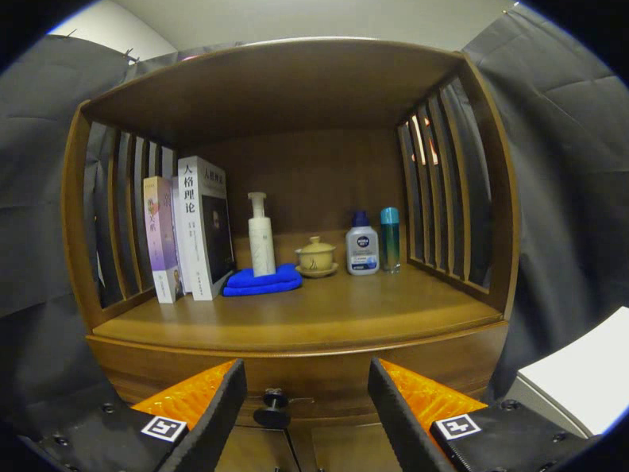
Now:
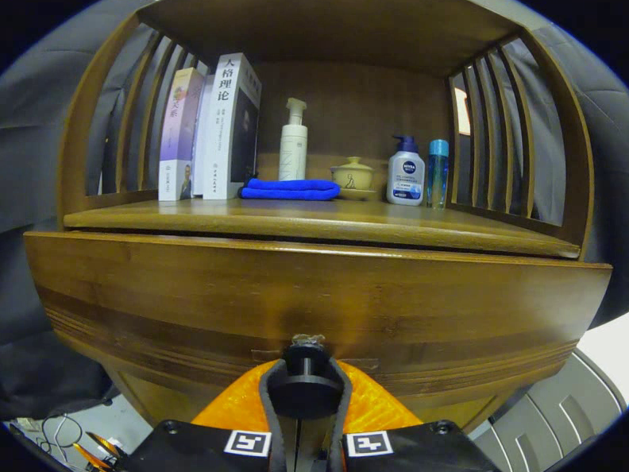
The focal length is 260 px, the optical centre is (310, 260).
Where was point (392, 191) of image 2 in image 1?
[351, 265]
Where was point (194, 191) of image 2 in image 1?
[185, 290]
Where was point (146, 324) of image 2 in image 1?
hidden
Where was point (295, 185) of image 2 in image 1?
[265, 280]
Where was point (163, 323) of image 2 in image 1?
hidden
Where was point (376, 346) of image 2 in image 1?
[331, 410]
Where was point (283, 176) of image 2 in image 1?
[255, 267]
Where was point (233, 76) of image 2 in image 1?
[194, 185]
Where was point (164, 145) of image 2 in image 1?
[151, 254]
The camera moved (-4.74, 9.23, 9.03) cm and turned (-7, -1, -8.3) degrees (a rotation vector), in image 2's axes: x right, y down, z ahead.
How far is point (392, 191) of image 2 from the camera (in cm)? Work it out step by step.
Same point in image 1: (351, 265)
Lens distortion: too large to triangulate
Estimated depth ≈ 41.4 cm
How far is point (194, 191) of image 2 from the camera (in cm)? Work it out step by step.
Same point in image 1: (185, 290)
Lens distortion: too large to triangulate
Estimated depth ≈ 35.6 cm
